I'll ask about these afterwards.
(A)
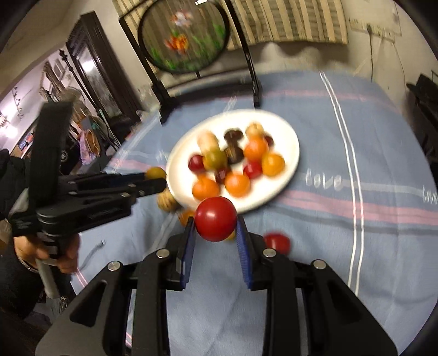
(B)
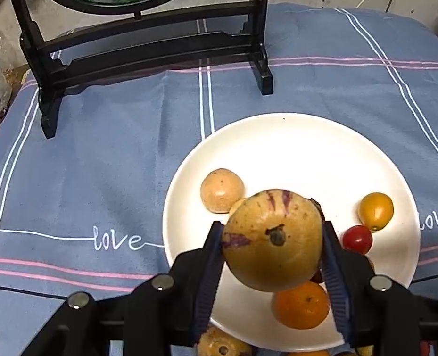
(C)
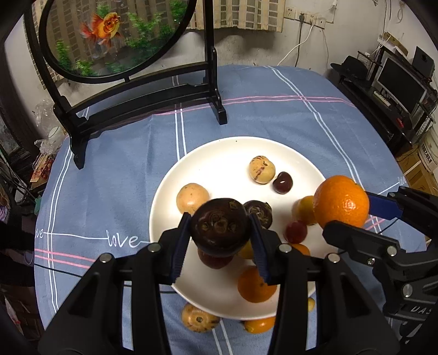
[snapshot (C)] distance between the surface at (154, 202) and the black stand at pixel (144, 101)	0.232 meters
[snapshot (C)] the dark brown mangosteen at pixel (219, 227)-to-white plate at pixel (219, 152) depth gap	0.158 meters
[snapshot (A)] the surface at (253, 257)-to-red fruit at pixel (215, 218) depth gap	0.034 meters
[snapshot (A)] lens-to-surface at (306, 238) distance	0.193 meters
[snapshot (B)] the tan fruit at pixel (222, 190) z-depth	0.280 meters
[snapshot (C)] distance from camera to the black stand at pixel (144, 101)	0.311 meters
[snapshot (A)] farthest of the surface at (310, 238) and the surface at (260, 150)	The surface at (260, 150)
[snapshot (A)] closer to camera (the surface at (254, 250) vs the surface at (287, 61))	The surface at (254, 250)
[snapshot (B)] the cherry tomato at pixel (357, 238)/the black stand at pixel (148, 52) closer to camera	The cherry tomato
